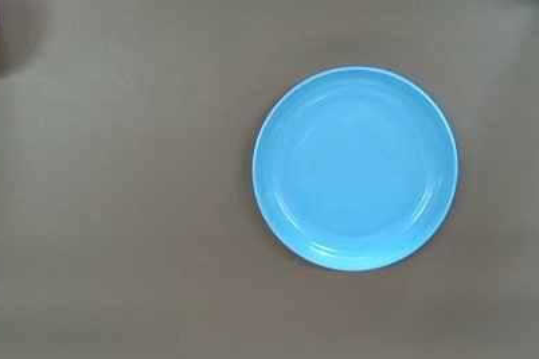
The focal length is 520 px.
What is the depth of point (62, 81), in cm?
53.0
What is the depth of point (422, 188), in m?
0.523
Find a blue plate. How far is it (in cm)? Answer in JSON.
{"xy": [356, 167], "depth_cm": 52.6}
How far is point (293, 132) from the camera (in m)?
0.521
